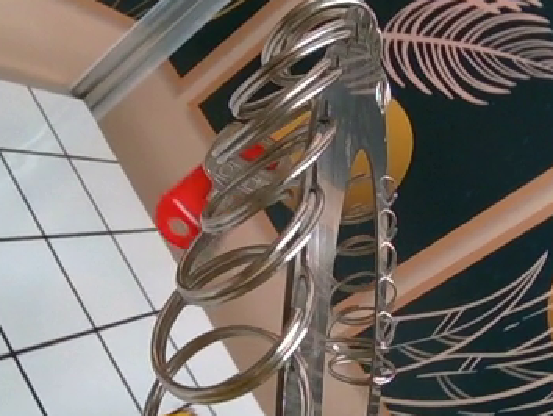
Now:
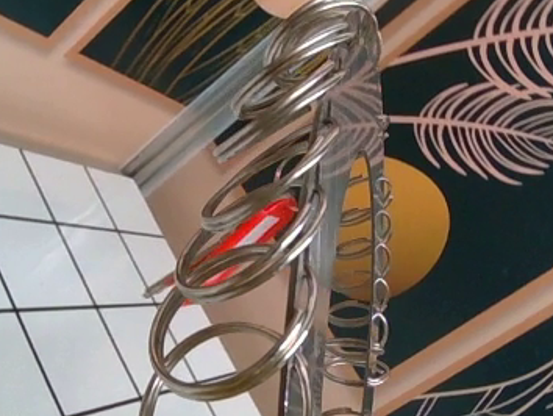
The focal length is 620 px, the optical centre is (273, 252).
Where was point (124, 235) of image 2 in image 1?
[74, 161]
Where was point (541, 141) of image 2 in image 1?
[508, 58]
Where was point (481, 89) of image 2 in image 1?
[449, 2]
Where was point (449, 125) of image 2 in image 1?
[414, 41]
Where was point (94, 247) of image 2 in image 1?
[42, 175]
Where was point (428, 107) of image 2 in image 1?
[393, 21]
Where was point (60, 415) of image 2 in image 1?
[8, 350]
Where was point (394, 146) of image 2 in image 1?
hidden
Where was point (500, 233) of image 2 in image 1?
[464, 155]
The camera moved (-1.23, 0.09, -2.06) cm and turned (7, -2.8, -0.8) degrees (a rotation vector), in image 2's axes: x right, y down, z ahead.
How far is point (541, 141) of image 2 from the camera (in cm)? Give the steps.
In image 1: (508, 58)
Lens distortion: small
Without the rotation = (508, 58) rotated by (-7, 2.8, 0.8) degrees = (538, 139)
Parallax in x = 538 - 541 = -3 px, too small to triangulate
Depth ≈ 68.1 cm
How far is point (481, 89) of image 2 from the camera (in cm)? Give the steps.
In image 1: (449, 2)
Lens distortion: small
Without the rotation = (449, 2) rotated by (-7, 2.8, 0.8) degrees = (477, 86)
Parallax in x = 477 - 481 = -4 px, too small to triangulate
Depth ≈ 71.1 cm
